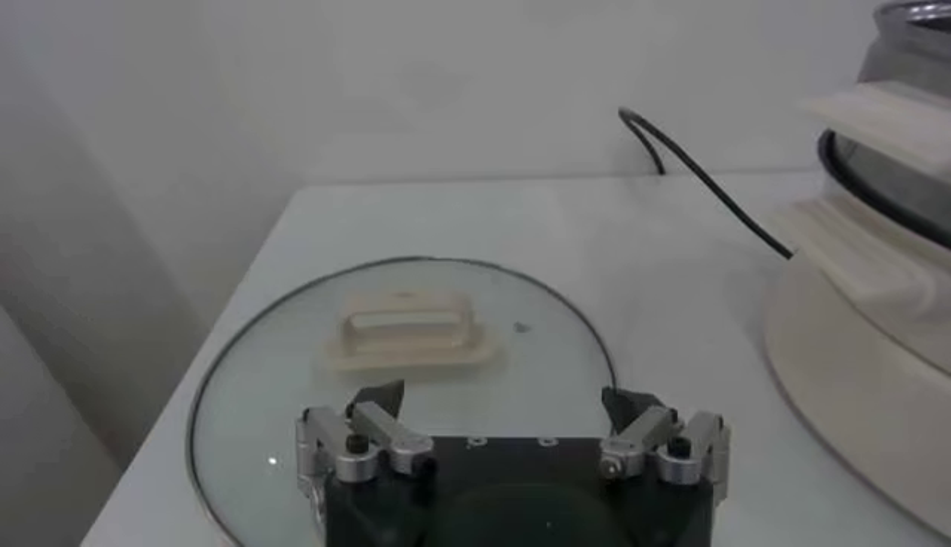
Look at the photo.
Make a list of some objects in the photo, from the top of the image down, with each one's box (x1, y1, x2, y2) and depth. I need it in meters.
1. cream electric cooker: [765, 1, 951, 537], 0.252 m
2. black power cord: [618, 107, 792, 259], 0.530 m
3. glass pot lid: [186, 257, 615, 547], 0.323 m

